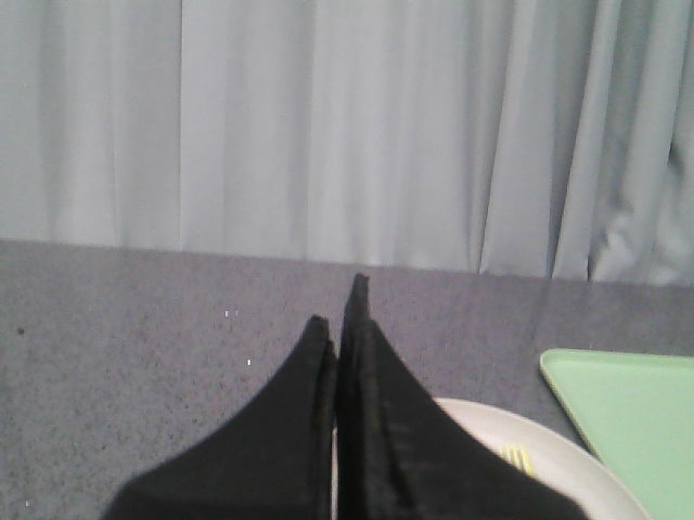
please estimate depth for the spot at (282, 348)
Give it in inches. Roughly is fine. -> roughly 22 inches
Give me the depth of the spot at (158, 320). Give it in inches. Roughly is fine. -> roughly 23 inches
what is the distance from camera to the spot at (602, 105) minus the distance to the spot at (562, 406)
Give it in inches. Roughly is fine. -> roughly 8 inches
From this vantage point, how far off is the spot at (11, 106)? Give it in inches. Roughly is fine. -> roughly 28 inches
distance from camera to the spot at (382, 378)? Give it in inches. Roughly is fine. -> roughly 4 inches
I'd like to know the distance between the spot at (158, 320) and the spot at (89, 24). Give it in inches. Roughly is fine. -> roughly 16 inches
how far apart the spot at (562, 406) and the spot at (11, 106)
Give it in inches. Roughly is fine. -> roughly 30 inches
